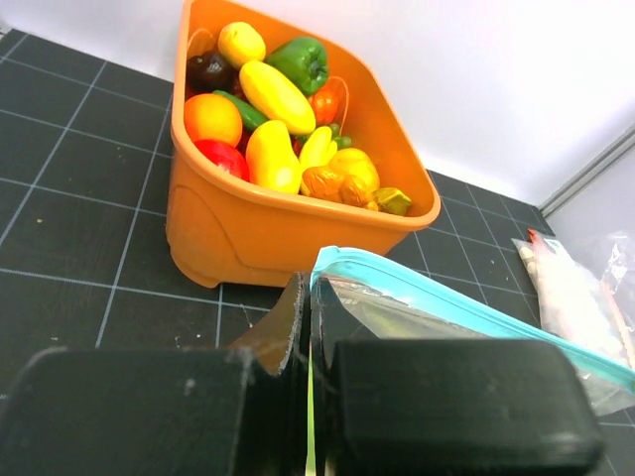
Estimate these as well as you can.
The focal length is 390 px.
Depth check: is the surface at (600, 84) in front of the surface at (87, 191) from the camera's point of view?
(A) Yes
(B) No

(B)

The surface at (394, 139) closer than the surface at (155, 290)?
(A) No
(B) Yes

(A)

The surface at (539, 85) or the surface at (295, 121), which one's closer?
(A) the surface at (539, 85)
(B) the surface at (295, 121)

(B)

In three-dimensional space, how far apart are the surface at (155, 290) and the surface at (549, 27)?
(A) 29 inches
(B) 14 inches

(A)

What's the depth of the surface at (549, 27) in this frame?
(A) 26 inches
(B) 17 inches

(A)

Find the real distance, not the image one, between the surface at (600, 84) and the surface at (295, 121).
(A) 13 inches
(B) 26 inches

(B)

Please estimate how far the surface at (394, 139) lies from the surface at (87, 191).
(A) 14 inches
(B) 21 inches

(A)

